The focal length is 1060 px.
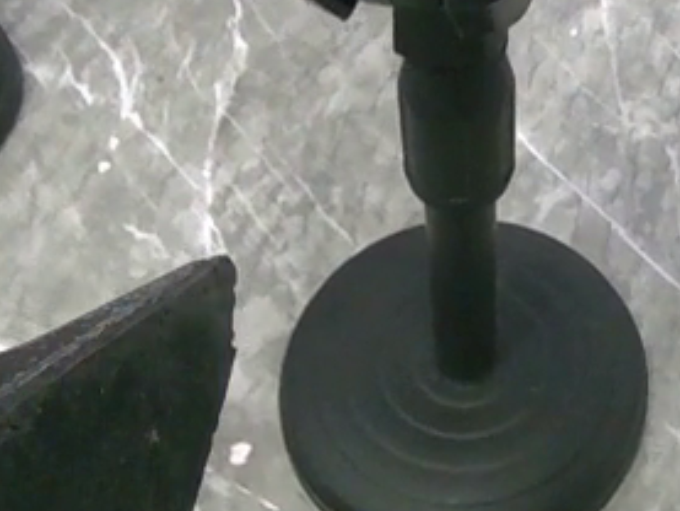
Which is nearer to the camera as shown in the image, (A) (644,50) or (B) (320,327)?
(B) (320,327)

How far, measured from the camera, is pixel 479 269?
26.8 cm

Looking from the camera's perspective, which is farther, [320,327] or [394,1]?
[320,327]

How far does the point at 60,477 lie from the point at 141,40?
33.5 centimetres

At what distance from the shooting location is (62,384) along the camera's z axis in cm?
11.0

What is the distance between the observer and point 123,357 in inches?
4.86

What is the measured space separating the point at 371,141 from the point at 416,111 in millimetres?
168

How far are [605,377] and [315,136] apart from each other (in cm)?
14.1

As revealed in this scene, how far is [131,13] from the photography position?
434 millimetres

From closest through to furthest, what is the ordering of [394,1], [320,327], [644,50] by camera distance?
[394,1] → [320,327] → [644,50]

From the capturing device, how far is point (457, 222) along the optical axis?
0.814 ft

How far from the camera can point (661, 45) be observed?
396mm

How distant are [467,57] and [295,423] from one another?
14.7 cm

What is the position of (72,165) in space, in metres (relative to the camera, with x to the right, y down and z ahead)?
(-0.089, -0.032, 0.395)

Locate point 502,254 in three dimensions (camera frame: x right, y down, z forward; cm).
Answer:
(5.2, 0.0, 33.8)

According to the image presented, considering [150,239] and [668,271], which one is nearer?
[668,271]

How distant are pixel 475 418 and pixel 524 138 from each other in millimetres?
118

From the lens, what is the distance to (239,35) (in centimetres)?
42.2

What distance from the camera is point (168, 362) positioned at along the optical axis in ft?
0.445

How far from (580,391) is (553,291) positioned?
3.5cm

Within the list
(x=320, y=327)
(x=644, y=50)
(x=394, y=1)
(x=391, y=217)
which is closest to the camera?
(x=394, y=1)

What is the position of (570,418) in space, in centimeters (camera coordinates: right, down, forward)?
(6.7, 4.7, 30.5)

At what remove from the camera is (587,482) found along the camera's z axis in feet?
0.981
